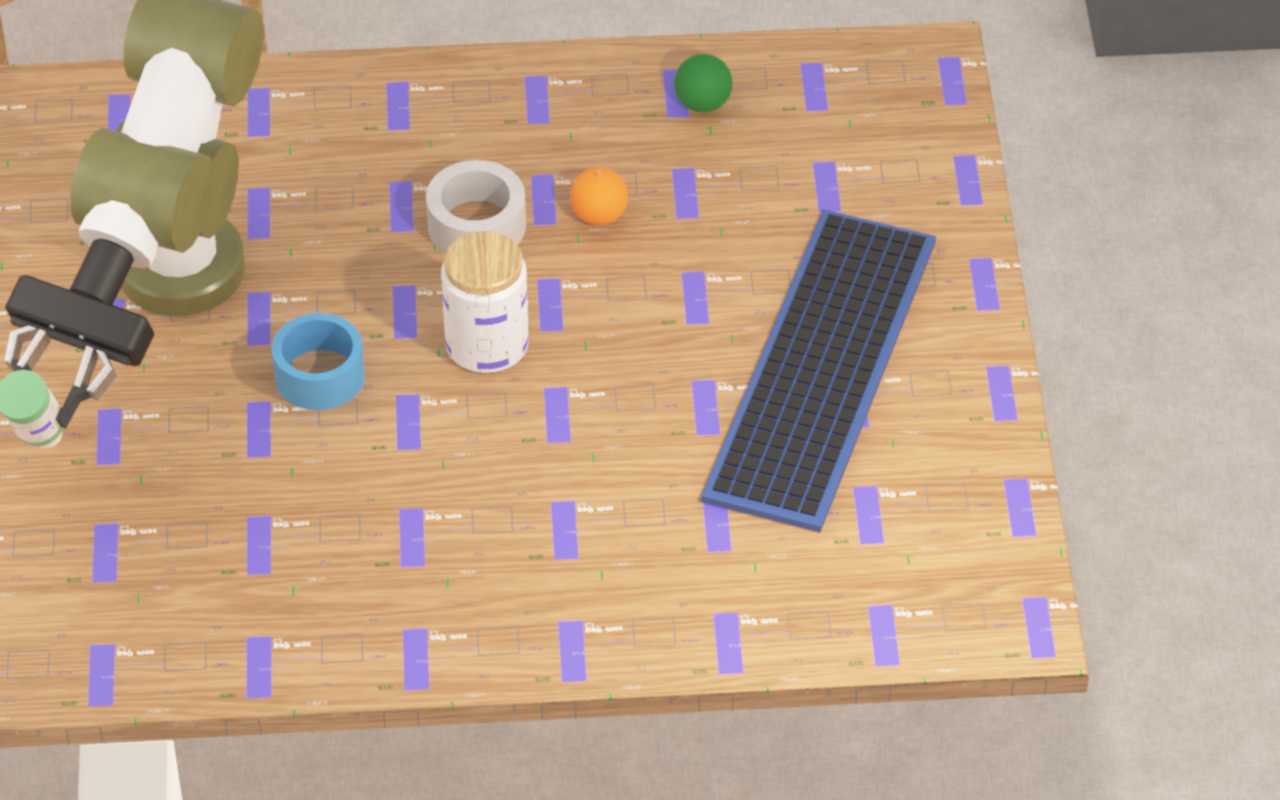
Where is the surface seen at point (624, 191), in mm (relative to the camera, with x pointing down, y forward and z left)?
(-229, 4488, 17)

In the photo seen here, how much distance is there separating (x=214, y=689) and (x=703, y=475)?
566 mm

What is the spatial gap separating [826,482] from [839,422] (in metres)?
0.084

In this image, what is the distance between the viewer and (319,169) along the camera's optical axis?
457.1 centimetres

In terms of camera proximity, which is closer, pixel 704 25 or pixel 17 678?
pixel 17 678

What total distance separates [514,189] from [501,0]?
1.528 m

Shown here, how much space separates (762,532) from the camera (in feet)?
13.865

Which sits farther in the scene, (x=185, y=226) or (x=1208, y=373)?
(x=1208, y=373)

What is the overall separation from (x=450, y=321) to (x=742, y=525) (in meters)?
0.386

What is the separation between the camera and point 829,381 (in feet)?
14.237

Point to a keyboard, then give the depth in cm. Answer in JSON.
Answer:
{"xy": [819, 371], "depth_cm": 434.9}

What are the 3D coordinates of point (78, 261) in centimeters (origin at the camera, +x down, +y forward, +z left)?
(-15.2, 448.0, 61.6)

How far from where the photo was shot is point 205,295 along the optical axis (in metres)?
4.408

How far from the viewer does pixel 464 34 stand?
592.2 centimetres

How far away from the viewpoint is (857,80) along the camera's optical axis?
466.1 cm

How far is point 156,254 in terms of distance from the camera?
4397 millimetres

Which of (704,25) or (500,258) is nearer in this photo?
(500,258)

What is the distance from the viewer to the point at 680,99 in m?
4.604
